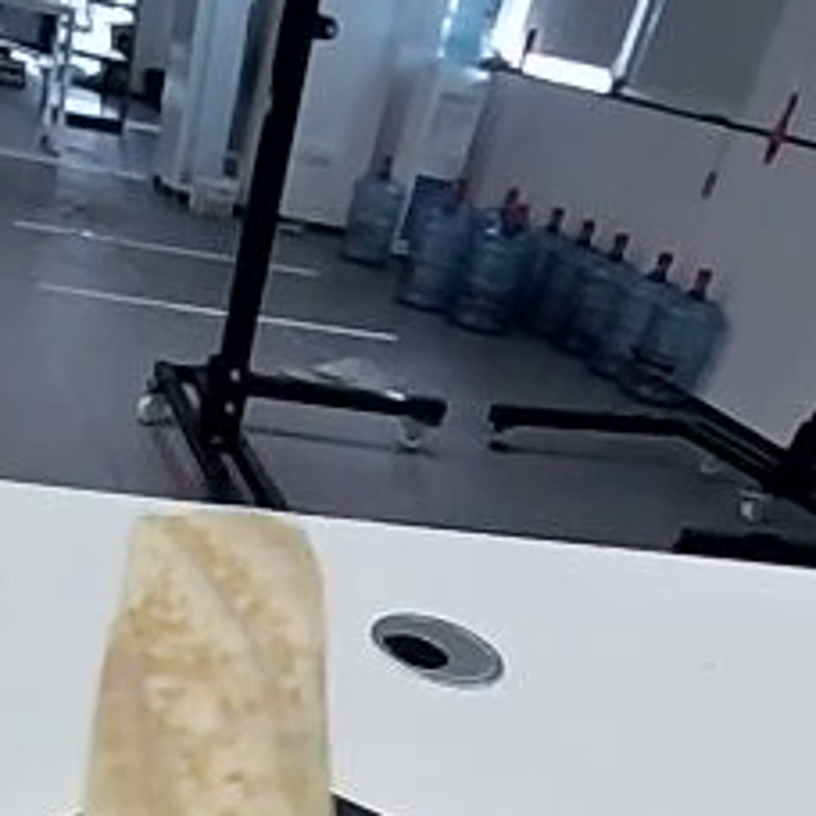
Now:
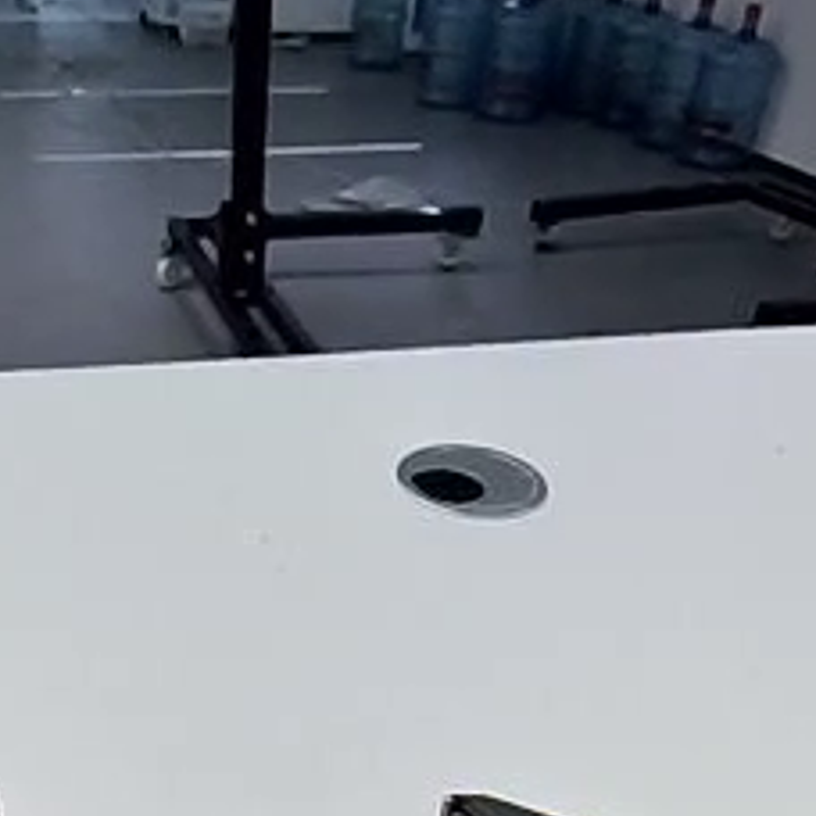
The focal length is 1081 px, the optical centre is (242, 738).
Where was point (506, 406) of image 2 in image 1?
[470, 587]
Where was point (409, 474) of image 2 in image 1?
[381, 634]
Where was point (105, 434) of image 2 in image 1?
[106, 555]
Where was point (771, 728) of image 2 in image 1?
out of view
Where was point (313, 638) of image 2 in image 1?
hidden
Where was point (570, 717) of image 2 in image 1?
out of view
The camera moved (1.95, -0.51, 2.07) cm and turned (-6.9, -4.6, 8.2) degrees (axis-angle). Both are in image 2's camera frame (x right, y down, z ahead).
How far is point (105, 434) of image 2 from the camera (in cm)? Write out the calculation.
Match in image 1: (106, 555)
Lens distortion: small
Without the rotation = (106, 555) rotated by (6.9, 4.6, -8.2) degrees = (156, 436)
Disparity in x = 156 - 105 = 51 px
Pixels from centre = 156 - 242 = -86 px
Depth = (focal length * move right - pixels from centre * move ahead) / disparity = (1081 * 1.95 - (-86) * 2.07) / 51 = (2107.95 - (-178.02)) / 51 = 2285.97 / 51 = 44.8 cm
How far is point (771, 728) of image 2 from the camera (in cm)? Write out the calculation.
Match in image 1: out of view, so can't triangulate
Depth by eye ≈ 32.0 cm
